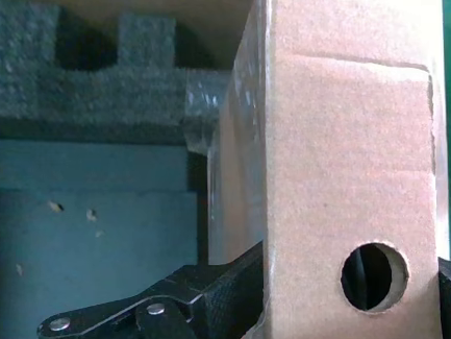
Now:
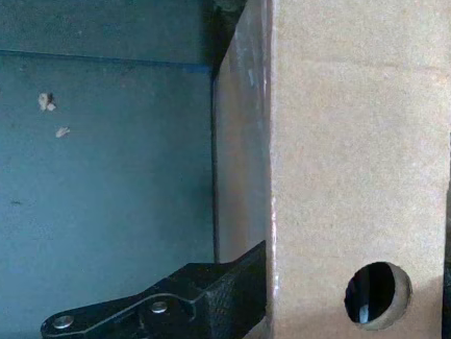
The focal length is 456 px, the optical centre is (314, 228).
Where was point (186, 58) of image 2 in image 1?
[179, 188]
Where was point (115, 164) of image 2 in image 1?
[131, 254]
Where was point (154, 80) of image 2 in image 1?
[159, 200]
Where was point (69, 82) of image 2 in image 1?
[105, 203]
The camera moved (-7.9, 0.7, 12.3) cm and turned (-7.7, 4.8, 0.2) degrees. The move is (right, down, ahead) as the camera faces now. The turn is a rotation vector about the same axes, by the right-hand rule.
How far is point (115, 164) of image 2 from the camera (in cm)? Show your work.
In image 1: (131, 254)
Lens distortion: small
With the camera's turn undone = (131, 254) rotated by (7.7, -4.8, -0.2) degrees = (85, 193)
Disparity in x = 85 - 115 = -30 px
Pixels from centre = 85 - 314 = -229 px
Depth = (focal length × move right - pixels from centre × move ahead) / disparity = (456 × (-7.9) - (-229) × 12.3) / (-30) = (-3602.4 - (-2816.7)) / (-30) = -785.7 / (-30) = 26.2 cm
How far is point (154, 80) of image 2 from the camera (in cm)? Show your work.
In image 1: (159, 200)
Lens distortion: small
With the camera's turn undone = (159, 200) rotated by (7.7, -4.8, -0.2) degrees = (112, 136)
Disparity in y = 136 - 80 = 56 px
Pixels from centre = 136 - 228 = -92 px
Depth = (focal length × move down - pixels from centre × move ahead) / disparity = (456 × 0.7 - (-92) × 12.3) / 56 = (319.2 - (-1131.6)) / 56 = 1450.8 / 56 = 25.9 cm
